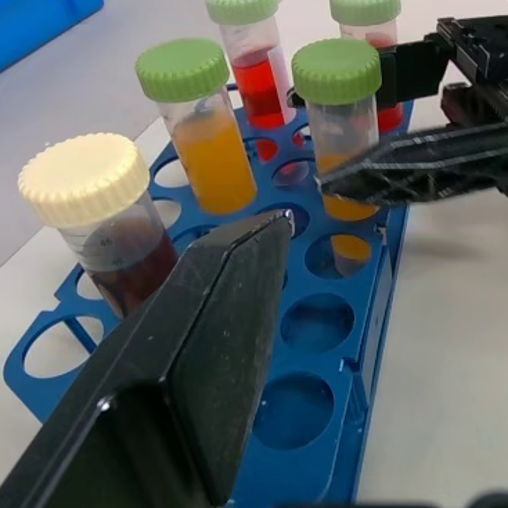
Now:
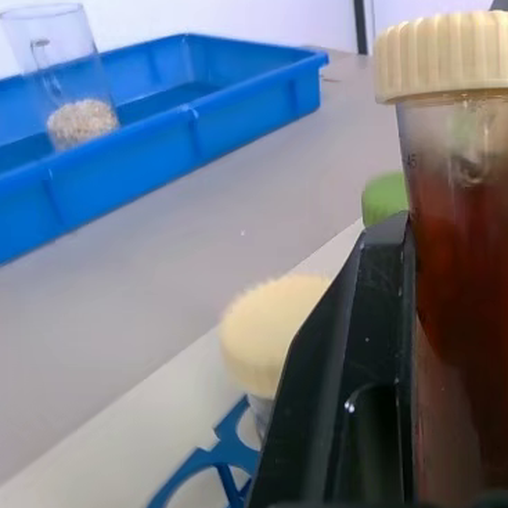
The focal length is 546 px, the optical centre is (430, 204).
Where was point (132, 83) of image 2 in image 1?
out of view
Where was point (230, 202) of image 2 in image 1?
[25, 117]
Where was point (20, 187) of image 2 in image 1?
out of view
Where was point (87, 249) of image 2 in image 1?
out of view
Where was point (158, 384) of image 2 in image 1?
out of view
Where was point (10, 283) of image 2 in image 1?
out of view
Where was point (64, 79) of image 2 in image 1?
out of view
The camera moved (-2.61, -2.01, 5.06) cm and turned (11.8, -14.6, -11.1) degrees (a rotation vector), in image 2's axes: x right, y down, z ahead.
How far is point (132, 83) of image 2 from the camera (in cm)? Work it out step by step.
In image 1: out of view, so can't triangulate
Estimated depth ~ 58.5 cm
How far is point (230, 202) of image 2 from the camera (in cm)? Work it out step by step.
In image 1: (25, 117)
Lens distortion: too large to triangulate
Estimated depth ~ 41.0 cm
